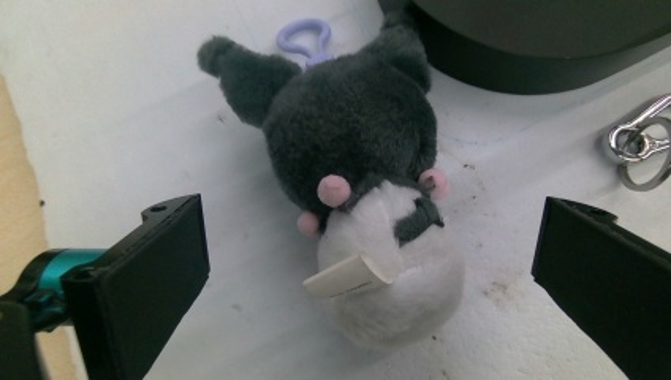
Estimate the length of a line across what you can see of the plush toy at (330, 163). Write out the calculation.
Actual size ≈ 9.1 cm
Edges: (313, 66), (363, 343)
Size in the image = √((363 - 313)² + (343 - 66)²) = 281 px
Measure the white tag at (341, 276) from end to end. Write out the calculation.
Actual size ≈ 2.0 cm
Edges: (303, 284), (377, 269)
Size in the image = √((377 - 303)² + (284 - 269)²) = 76 px
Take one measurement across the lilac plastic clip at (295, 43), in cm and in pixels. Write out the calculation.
Actual size ≈ 2.5 cm
Edges: (277, 45), (326, 42)
Size in the image = √((326 - 277)² + (45 - 42)²) = 49 px
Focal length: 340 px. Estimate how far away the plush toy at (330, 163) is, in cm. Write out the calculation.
Depth = focal length · actual size / size in the image = 340 · 9.1 / 281 = 11.0 cm
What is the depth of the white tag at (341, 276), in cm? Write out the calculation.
Depth = focal length · actual size / size in the image = 340 · 2.0 / 76 = 8.9 cm
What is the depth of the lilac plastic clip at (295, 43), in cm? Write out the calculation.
Depth = focal length · actual size / size in the image = 340 · 2.5 / 49 = 17.3 cm
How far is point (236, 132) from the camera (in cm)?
17.0
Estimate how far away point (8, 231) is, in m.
0.17
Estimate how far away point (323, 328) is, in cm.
14.6
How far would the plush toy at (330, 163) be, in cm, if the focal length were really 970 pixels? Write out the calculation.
Depth = focal length · actual size / size in the image = 970 · 9.1 / 281 = 31.4 cm
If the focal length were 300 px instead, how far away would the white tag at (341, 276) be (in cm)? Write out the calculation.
Depth = focal length · actual size / size in the image = 300 · 2.0 / 76 = 7.9 cm
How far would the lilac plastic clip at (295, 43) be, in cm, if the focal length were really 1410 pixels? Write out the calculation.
Depth = focal length · actual size / size in the image = 1410 · 2.5 / 49 = 71.9 cm
